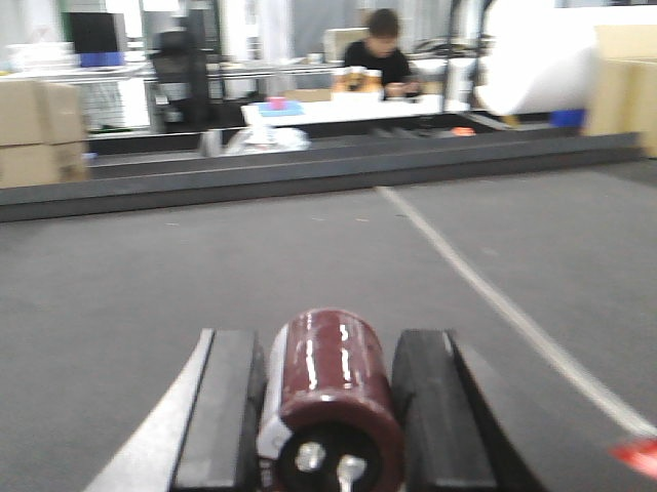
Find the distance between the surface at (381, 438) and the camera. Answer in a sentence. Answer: The camera depth at the surface at (381, 438) is 9.3 cm.
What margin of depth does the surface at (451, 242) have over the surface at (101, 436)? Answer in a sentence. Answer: In this image, the surface at (451, 242) is behind the surface at (101, 436) by roughly 39.6 cm.
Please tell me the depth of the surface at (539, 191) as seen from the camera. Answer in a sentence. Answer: The estimated depth of the surface at (539, 191) from the camera is 111.3 cm.
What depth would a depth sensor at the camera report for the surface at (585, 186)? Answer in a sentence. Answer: In camera coordinates, the surface at (585, 186) has a depth of 113.0 cm.
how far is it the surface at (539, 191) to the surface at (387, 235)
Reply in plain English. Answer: Straight-line distance, the surface at (539, 191) to the surface at (387, 235): 39.1 cm.
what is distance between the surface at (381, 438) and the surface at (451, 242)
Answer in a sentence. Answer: The estimated distance from the surface at (451, 242) to the surface at (381, 438) is 85.0 cm.
